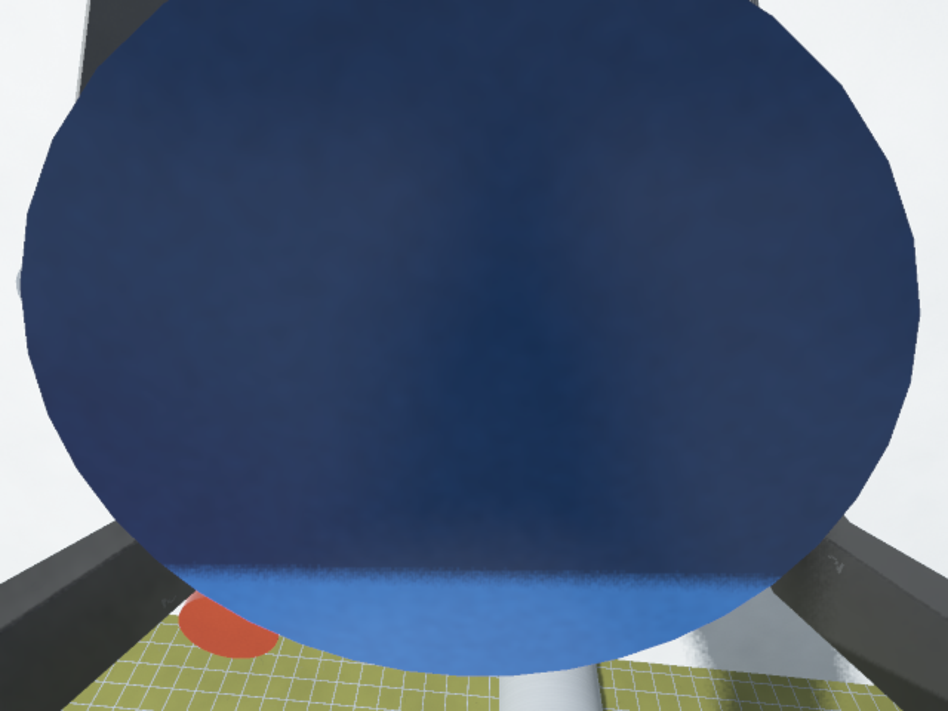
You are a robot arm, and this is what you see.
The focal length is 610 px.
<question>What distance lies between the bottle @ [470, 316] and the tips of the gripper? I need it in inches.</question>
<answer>4.4</answer>
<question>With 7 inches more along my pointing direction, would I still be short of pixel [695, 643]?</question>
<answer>No</answer>
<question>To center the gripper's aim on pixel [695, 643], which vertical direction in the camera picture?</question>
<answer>down</answer>
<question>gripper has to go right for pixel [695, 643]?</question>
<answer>Yes</answer>
